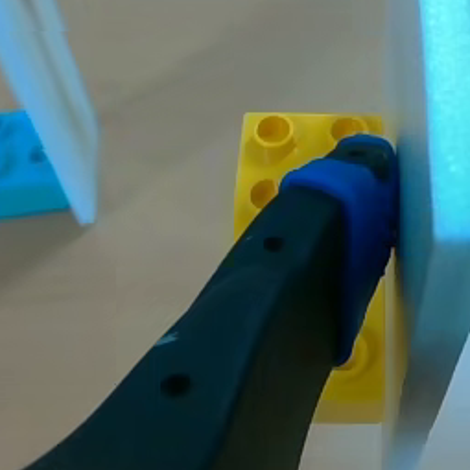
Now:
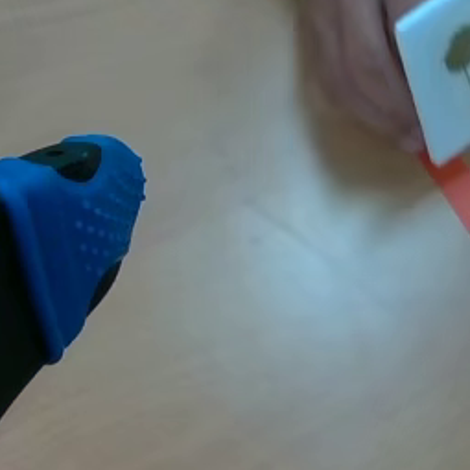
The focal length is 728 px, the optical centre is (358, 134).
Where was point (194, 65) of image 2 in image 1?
out of view
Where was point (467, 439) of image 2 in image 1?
out of view
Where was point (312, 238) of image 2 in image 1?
out of view
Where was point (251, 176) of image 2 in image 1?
out of view
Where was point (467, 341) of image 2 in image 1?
out of view
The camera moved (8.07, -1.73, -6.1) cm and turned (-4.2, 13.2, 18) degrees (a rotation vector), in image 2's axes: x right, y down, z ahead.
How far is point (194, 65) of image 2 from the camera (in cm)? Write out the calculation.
In image 1: out of view, so can't triangulate
Depth by eye ~ 37.4 cm
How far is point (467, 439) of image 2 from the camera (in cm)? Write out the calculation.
In image 1: out of view, so can't triangulate
Depth by eye ~ 28.3 cm
